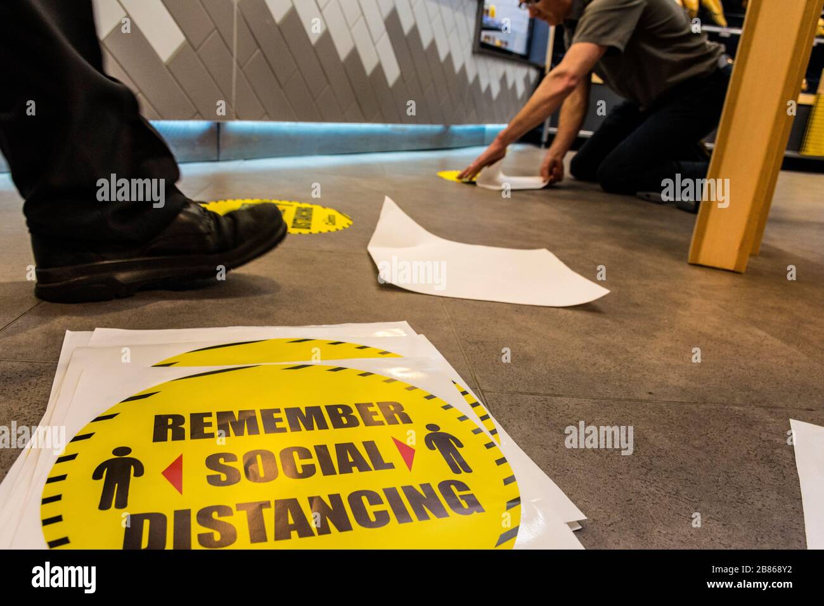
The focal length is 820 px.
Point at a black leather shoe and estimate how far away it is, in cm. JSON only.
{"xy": [157, 257], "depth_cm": 85.0}
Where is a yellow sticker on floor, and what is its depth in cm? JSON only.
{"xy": [281, 466], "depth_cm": 59.0}
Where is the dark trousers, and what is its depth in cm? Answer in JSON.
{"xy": [654, 137], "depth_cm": 180.4}
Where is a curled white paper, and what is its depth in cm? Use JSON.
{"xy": [472, 266], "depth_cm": 105.2}
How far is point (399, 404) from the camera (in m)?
0.668
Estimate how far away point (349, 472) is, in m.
0.591
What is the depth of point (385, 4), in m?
2.168
